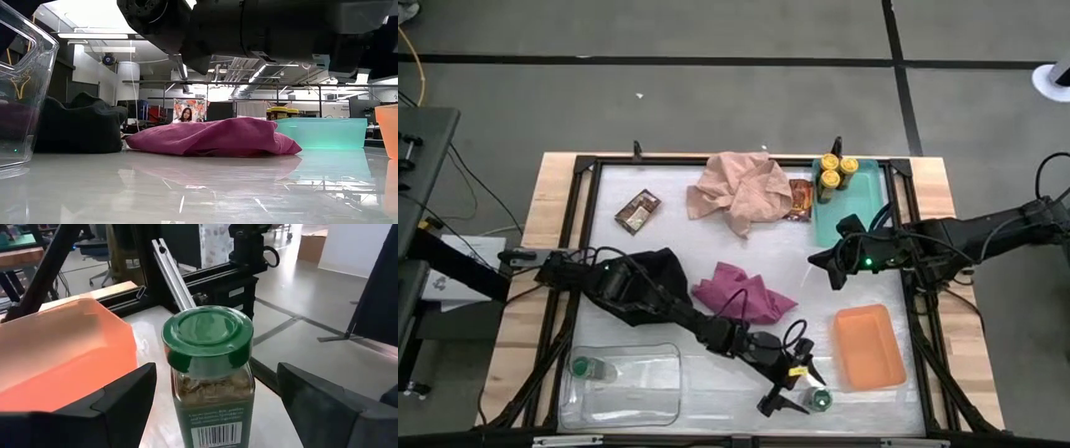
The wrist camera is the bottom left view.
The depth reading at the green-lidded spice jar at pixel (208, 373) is nine centimetres.
